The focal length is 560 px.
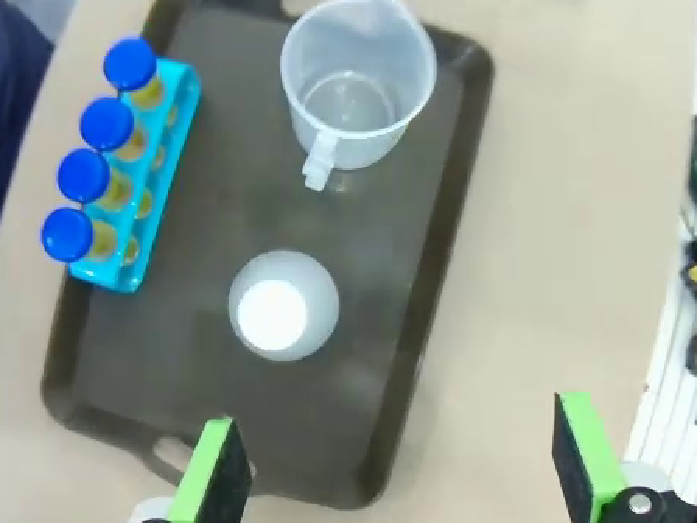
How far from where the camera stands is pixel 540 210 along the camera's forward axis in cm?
46.0

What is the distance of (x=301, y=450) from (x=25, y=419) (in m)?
0.245

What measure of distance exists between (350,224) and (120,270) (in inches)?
7.07

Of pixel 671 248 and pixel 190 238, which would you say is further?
pixel 671 248

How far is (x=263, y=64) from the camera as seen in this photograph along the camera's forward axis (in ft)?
1.457

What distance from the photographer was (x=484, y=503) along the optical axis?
0.449 meters

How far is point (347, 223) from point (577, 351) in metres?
0.227

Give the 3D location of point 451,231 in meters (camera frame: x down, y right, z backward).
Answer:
(-0.023, 0.078, -0.423)

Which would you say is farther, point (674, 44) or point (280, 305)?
point (674, 44)

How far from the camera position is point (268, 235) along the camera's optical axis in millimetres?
441

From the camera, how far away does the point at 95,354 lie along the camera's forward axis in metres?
0.430

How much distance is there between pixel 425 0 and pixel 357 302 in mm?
269

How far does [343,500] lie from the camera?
418 millimetres

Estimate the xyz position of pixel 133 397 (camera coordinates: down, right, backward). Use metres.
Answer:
(0.111, -0.176, -0.431)

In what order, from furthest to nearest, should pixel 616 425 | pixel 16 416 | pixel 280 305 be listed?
pixel 616 425
pixel 16 416
pixel 280 305

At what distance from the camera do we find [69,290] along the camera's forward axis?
40.5 cm

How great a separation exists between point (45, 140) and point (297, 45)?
0.248m

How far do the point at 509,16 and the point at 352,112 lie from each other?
0.175m

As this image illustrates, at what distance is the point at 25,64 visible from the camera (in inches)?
20.00

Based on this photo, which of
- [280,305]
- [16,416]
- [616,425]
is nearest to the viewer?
[280,305]

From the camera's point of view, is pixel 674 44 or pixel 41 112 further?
pixel 674 44

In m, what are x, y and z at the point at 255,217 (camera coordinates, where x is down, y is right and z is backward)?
(-0.035, -0.073, -0.441)

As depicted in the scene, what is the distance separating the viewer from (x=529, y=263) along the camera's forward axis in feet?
1.504
